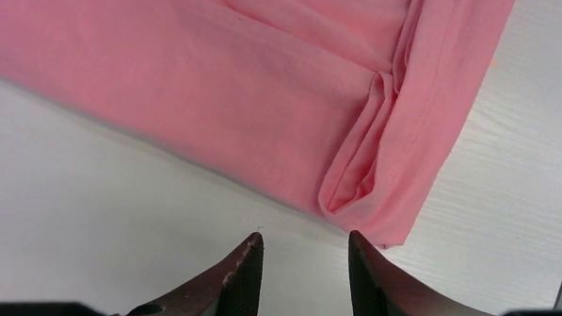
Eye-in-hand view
Tell me whether the pink fabric at pixel (321, 84) is left or right of the end effector. From what I can see, right.
Suppose you drive the end effector forward by 0.2 m. Would you still come up short of the pink fabric at pixel (321, 84)? no
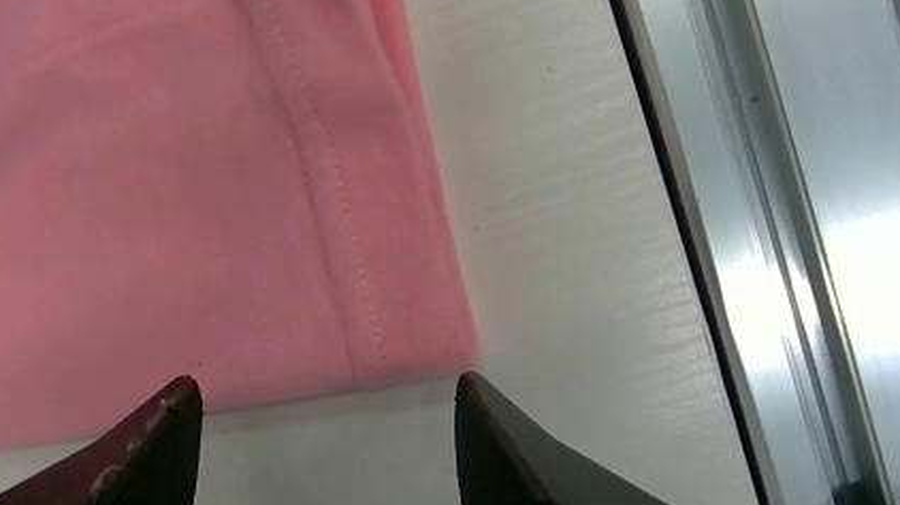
Tell me whether the pink fabric at pixel (30, 122) is left or right of the end effector. From what I can see, left.
Suppose you drive the end effector forward by 0.1 m. Would you still come up short of the pink fabric at pixel (30, 122)? no
